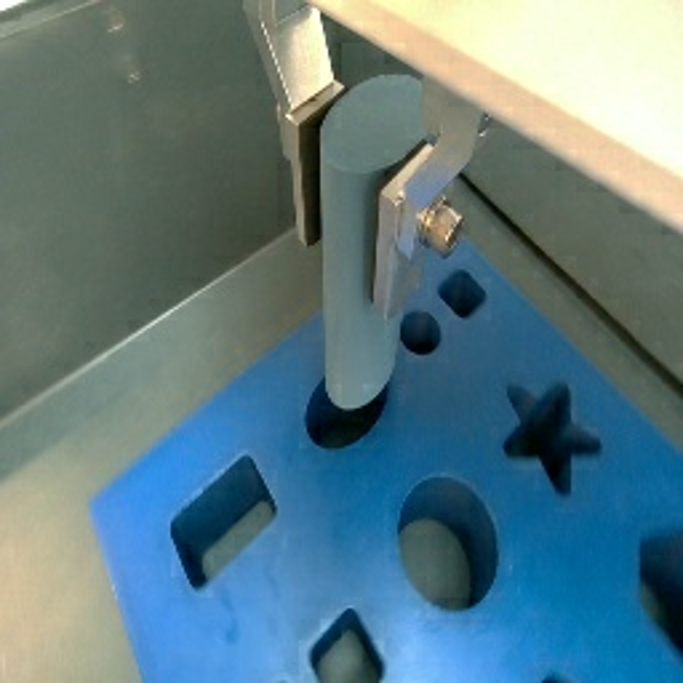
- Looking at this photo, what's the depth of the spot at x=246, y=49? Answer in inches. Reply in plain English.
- About 10.2 inches.
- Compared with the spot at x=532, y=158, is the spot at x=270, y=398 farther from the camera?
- No
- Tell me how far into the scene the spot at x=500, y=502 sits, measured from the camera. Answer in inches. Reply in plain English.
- Approximately 7.3 inches.
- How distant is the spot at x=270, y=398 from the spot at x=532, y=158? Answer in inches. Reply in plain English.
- 9.3 inches
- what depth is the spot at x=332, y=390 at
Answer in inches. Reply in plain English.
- The camera is 7.5 inches from the spot at x=332, y=390.
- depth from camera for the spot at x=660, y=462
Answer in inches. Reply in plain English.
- I'd estimate 7.5 inches.
